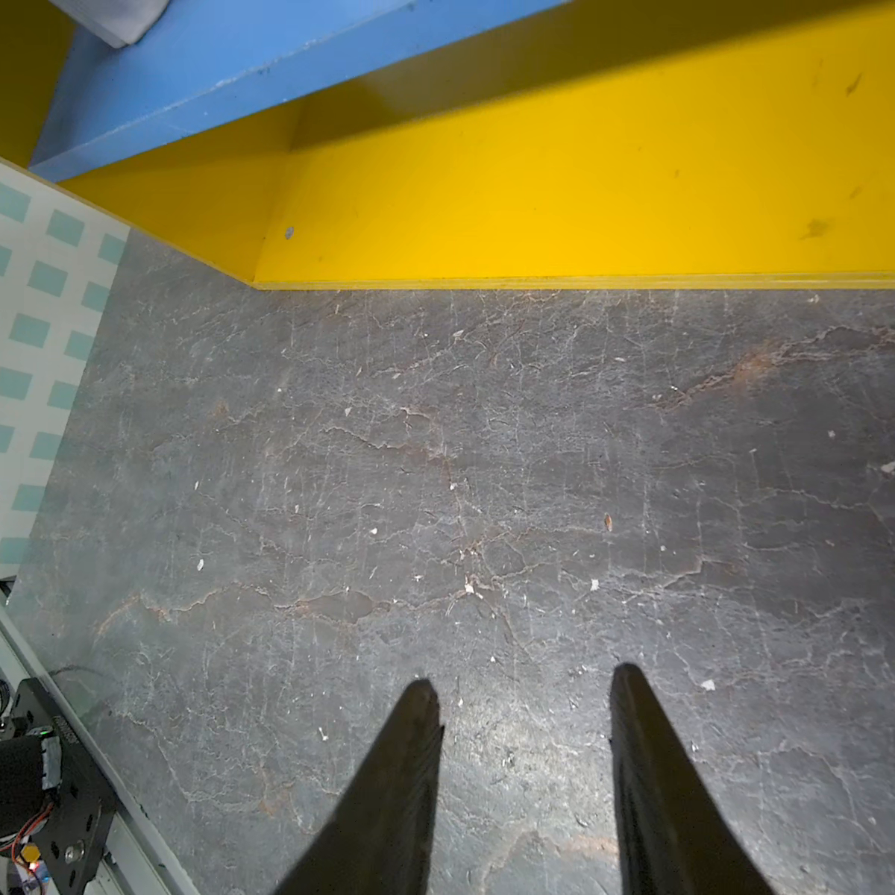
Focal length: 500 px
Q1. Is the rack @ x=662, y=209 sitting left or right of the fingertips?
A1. Going by the photo, right.

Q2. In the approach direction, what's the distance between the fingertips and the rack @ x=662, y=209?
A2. 17.4 cm along the approach axis.

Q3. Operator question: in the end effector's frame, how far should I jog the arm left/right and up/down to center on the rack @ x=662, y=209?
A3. You'd move 6.3 cm to the right and 7.2 cm up.

